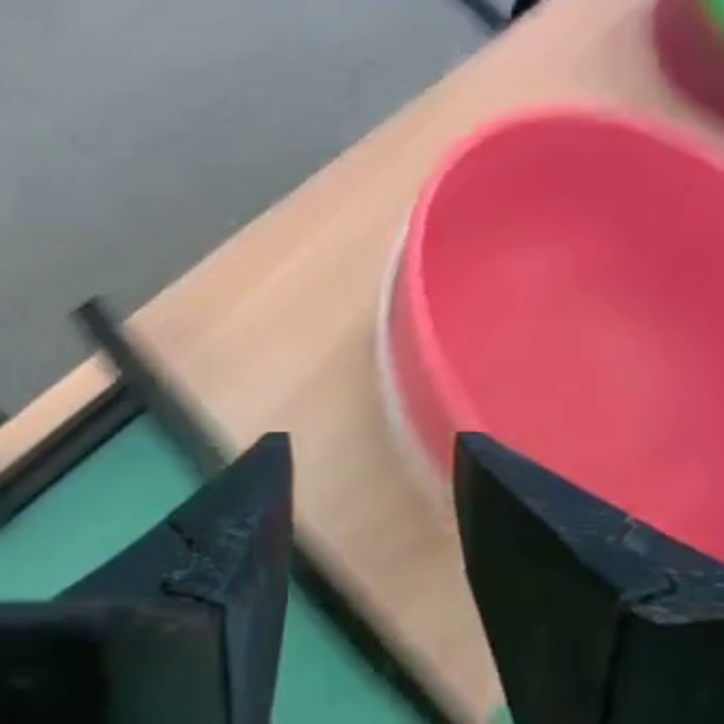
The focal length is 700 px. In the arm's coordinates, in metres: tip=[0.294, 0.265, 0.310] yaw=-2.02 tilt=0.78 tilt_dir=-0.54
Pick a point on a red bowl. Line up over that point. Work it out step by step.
Red bowl: pixel (649, 359)
Where the gripper would land: (305, 573)
Offset right in the picture ~ 0.123 m
Offset up in the picture ~ 0.072 m
Picture right, in the arm's axes = (cos(yaw), sin(yaw)) = (cos(-2.02), sin(-2.02)) = (-0.434, -0.901)
Picture up, in the arm's axes = (-sin(yaw), cos(yaw)) = (0.901, -0.434)
Move = offset right * picture right + offset up * picture up = 0.123 * (-0.434, -0.901) + 0.072 * (0.901, -0.434) = (0.011, -0.142) m
New position = tip + move = (0.294, 0.265) + (0.011, -0.142) = (0.305, 0.123) m
Length of the move = sqrt(0.011**2 + (-0.142)**2) = 0.142 m
Lined up before the move (within 0.02 m)? 0.142 >= 0.02, so no
